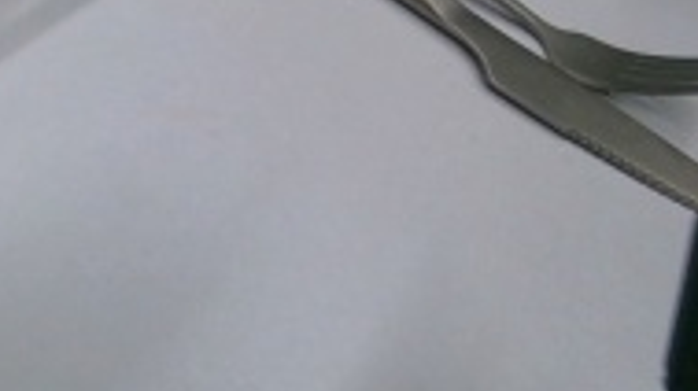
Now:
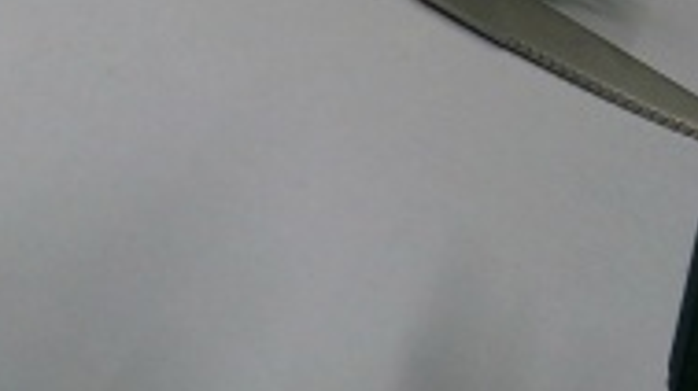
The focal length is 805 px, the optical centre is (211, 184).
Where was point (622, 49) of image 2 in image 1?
[676, 148]
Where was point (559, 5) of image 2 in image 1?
[620, 103]
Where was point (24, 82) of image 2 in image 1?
[136, 138]
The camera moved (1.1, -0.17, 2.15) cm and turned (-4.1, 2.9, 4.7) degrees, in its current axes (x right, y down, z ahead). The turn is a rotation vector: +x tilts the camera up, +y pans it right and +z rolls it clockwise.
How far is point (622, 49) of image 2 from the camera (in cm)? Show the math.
Match in image 1: (676, 148)
Lens distortion: small
Corrected for the turn = (676, 148) rotated by (4.1, -2.9, -4.7) degrees = (620, 56)
Disparity in y = 56 − 49 = 7 px, too small to triangulate
Depth by eye ≈ 20.2 cm
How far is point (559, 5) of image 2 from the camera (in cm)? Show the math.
Match in image 1: (620, 103)
Lens distortion: small
Corrected for the turn = (620, 103) rotated by (4.1, -2.9, -4.7) degrees = (564, 16)
Disparity in y = 16 − 5 = 11 px
Pixels from centre = 16 − 184 = -168 px
Depth = (focal length × move down − pixels from centre × move ahead) / disparity = (805 × (-0.17) − (-168) × 2.15) / 11 = (-136.85 − (-361.2)) / 11 = 224.35 / 11 = 20.4 cm
